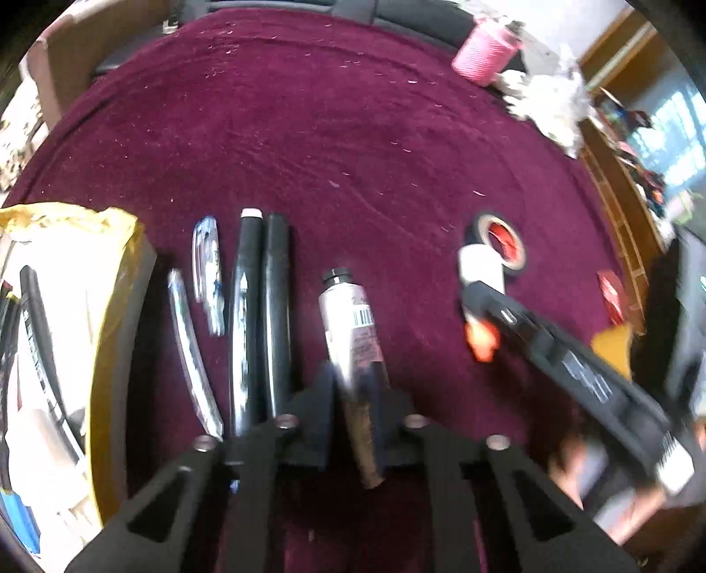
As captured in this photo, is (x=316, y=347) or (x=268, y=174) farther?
(x=268, y=174)

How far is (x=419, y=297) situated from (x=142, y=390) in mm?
168

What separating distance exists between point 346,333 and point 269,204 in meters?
0.10

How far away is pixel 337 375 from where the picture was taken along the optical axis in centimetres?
11.7

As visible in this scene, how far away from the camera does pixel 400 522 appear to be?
0.12 meters

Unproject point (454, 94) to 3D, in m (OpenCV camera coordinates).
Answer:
(0.150, -0.293, 0.289)

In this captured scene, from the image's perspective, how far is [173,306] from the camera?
0.12 meters

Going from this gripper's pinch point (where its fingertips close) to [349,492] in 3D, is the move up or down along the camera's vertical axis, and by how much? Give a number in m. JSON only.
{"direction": "down", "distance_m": 0.068}

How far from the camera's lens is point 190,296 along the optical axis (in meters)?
0.12

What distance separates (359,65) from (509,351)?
35.7cm

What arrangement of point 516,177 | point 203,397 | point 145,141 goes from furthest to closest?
point 516,177
point 145,141
point 203,397

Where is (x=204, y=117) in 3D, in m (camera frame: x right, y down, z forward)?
(-0.122, -0.149, 0.164)

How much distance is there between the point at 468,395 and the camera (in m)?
0.15

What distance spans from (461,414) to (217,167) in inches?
8.93

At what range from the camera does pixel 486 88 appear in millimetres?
348

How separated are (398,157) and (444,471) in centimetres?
21.6

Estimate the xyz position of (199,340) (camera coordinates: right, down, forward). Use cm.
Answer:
(-7.6, 2.2, 12.1)

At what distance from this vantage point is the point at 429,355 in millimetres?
154

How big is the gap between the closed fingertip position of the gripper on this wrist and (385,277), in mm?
59

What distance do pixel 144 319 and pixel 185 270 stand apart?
0.119 ft

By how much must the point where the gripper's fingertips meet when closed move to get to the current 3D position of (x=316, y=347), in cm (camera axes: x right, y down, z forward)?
(-1.7, -0.9, 0.7)

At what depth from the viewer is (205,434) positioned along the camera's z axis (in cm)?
10.7

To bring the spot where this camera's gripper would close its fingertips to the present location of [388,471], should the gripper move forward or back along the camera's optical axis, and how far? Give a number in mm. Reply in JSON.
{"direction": "back", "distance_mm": 66}

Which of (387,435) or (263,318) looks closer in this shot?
(387,435)

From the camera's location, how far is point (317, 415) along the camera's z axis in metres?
0.09

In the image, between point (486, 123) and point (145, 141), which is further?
point (486, 123)

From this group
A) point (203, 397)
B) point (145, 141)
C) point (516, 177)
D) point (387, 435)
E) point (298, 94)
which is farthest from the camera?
point (516, 177)
